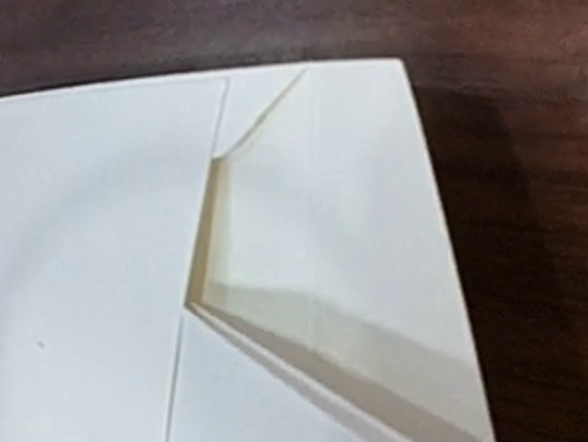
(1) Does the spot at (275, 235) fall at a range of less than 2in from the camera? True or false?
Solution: False
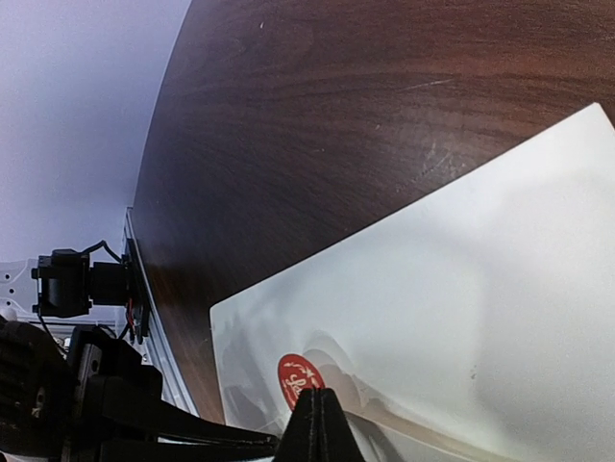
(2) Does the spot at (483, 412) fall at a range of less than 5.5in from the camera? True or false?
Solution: True
